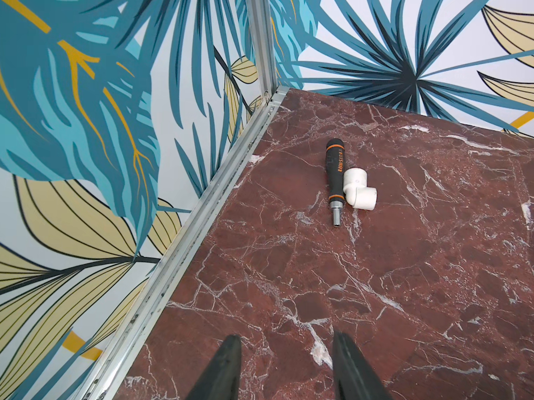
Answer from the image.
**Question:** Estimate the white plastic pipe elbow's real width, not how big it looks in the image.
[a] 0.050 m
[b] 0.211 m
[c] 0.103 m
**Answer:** a

